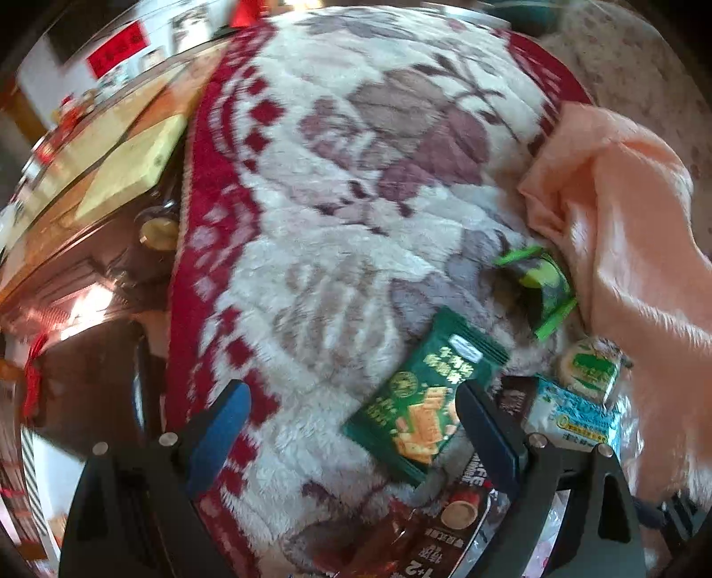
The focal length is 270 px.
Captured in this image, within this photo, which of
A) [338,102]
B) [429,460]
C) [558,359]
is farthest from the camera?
[338,102]

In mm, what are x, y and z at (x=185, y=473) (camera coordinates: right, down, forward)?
(-47, 47, 55)

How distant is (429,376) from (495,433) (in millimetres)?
69

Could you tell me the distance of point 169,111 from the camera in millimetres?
287

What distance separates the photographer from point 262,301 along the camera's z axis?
0.173 m

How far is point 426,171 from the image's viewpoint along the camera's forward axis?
0.722ft

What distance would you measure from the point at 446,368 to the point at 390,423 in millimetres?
43

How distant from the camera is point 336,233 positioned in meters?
0.186

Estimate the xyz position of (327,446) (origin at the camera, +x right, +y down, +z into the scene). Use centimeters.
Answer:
(-1.4, 7.8, 13.7)

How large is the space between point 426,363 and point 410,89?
0.225m

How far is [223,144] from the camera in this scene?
0.201 m

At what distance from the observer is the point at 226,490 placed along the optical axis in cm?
13.1

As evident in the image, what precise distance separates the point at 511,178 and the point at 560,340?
16.5 cm

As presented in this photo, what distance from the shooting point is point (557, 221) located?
19.3cm

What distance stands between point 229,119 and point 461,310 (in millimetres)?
256

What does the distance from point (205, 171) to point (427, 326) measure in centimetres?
24.1

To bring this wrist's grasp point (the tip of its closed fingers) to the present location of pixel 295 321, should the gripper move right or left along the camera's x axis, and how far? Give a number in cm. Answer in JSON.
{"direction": "left", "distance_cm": 3.5}

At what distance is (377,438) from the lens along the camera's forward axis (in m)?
0.134

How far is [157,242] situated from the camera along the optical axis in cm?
34.7

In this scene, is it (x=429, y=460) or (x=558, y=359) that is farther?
(x=558, y=359)

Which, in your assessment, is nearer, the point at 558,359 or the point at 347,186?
the point at 558,359

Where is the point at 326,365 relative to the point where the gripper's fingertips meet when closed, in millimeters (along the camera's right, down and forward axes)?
(-14, -1, 24)

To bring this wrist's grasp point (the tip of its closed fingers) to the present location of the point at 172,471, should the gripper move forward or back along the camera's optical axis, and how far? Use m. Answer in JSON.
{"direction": "back", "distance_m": 0.079}

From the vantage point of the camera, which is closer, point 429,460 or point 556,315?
point 429,460

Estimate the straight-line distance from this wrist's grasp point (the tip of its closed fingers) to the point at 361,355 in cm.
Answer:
2.6

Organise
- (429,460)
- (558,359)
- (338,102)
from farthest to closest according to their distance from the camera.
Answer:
(338,102) → (558,359) → (429,460)

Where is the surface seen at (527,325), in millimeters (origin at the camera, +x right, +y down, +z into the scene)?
(124, 14, 164)
